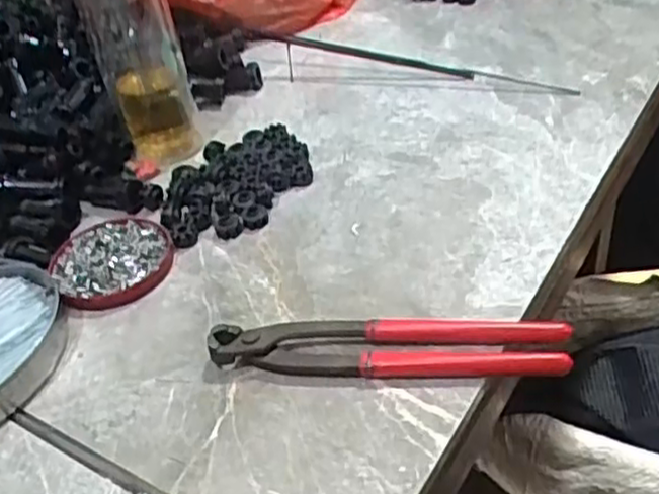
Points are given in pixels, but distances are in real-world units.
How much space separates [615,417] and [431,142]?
0.881 ft

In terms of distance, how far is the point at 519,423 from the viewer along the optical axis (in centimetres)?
61.9

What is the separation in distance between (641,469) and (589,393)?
0.234 ft

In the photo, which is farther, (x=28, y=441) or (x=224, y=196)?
(x=224, y=196)

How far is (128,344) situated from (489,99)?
355mm

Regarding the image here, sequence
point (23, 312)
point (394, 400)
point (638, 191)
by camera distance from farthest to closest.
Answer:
point (638, 191)
point (23, 312)
point (394, 400)

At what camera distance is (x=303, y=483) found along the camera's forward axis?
363mm

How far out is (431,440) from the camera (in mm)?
369

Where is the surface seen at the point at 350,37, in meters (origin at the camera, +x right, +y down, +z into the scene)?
(0.022, -0.216, 0.749)

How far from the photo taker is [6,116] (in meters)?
0.594

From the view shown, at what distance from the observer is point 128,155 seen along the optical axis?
0.603 meters

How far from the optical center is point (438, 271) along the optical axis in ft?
1.522

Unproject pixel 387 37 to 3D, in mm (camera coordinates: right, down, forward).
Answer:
(59, -213, 736)

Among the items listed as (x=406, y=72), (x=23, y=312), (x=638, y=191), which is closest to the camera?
(x=23, y=312)

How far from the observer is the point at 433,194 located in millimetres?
522

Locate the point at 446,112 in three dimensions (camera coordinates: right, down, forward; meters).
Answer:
(0.098, -0.112, 0.599)

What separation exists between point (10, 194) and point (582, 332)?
504mm

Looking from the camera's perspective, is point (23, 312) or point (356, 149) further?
point (356, 149)

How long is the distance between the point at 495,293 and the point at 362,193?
0.142m

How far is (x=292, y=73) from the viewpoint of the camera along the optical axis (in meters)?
0.701

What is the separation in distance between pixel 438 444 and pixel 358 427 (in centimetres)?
4.4

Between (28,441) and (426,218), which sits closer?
(28,441)

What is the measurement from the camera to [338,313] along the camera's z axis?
0.449 m
